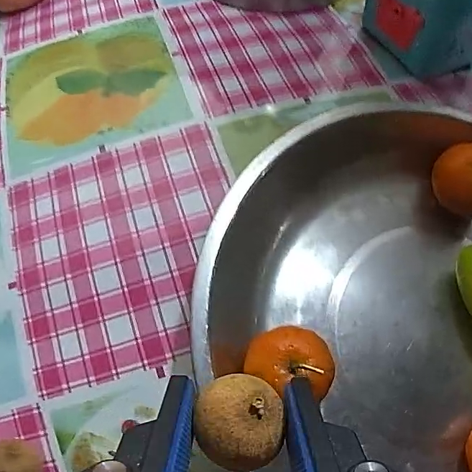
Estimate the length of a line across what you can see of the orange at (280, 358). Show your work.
Actual size: about 3.6 cm
Edge pixels: (246, 352), (334, 369)
Apparent size = sqrt((334 - 246)^2 + (369 - 352)^2) = 90 px
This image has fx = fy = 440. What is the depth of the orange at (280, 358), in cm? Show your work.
Depth = focal length * actual size / apparent size = 440 * 3.6 / 90 = 17.6 cm
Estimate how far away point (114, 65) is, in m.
0.259
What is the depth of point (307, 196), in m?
0.216
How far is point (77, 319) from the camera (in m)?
0.204
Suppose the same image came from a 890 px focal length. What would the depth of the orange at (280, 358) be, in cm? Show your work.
Depth = focal length * actual size / apparent size = 890 * 3.6 / 90 = 35.6 cm
